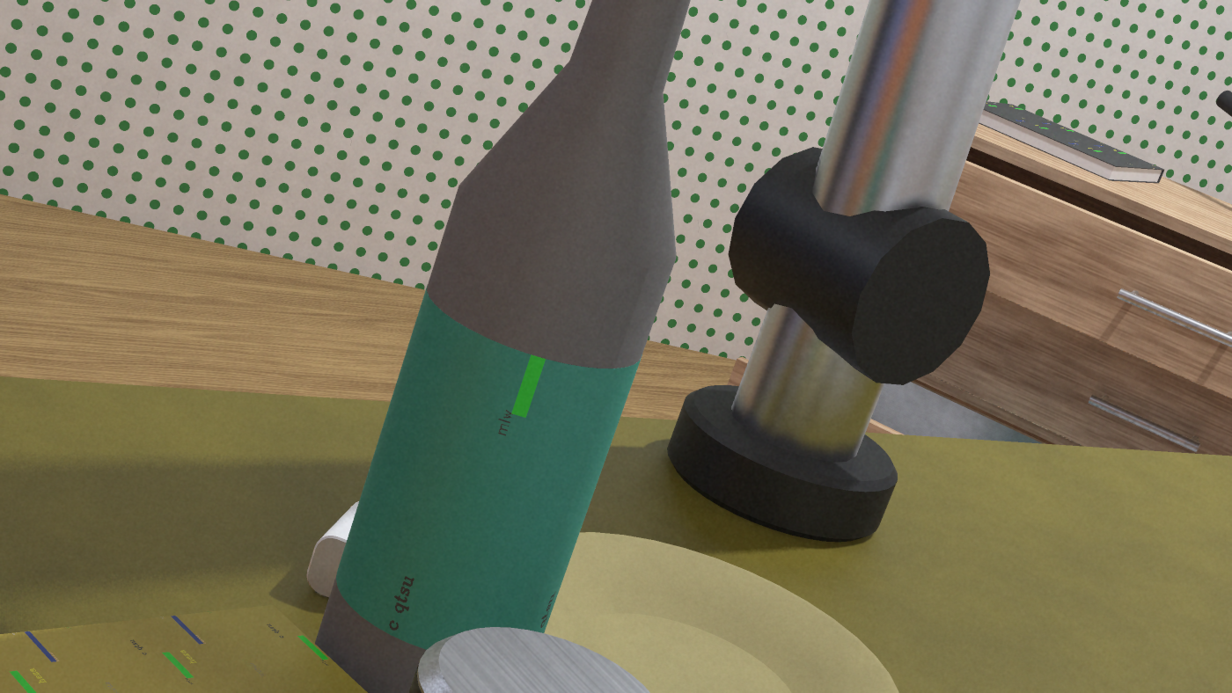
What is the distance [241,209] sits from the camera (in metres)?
3.20

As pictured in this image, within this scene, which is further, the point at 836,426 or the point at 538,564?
the point at 836,426

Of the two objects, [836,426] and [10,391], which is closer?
[10,391]

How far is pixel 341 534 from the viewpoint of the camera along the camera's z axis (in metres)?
0.76

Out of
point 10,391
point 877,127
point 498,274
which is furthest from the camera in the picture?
point 877,127

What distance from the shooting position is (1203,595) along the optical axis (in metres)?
1.11

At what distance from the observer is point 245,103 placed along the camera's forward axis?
3141 mm

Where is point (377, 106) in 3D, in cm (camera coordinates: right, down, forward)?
(-38.5, -38.8, 320.0)

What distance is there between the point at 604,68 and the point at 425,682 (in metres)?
0.23

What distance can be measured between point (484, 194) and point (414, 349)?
0.197 feet

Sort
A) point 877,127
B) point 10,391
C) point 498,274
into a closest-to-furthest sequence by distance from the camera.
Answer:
point 498,274 < point 10,391 < point 877,127

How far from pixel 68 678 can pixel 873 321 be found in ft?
1.54

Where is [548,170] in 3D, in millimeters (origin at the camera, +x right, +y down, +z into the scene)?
(-21, -56, 624)

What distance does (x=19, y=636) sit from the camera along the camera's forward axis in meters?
0.61

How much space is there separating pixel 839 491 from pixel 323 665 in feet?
1.27

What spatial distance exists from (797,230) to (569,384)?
1.188 ft

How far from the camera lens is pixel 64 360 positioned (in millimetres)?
2560

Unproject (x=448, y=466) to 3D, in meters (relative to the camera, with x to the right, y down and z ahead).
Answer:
(-0.055, 0.039, 0.645)

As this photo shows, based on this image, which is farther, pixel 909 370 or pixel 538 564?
pixel 909 370

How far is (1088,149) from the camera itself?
2258mm

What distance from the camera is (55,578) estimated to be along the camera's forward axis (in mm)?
709

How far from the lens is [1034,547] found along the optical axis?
109.3cm

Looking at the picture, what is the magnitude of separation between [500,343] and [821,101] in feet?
9.30
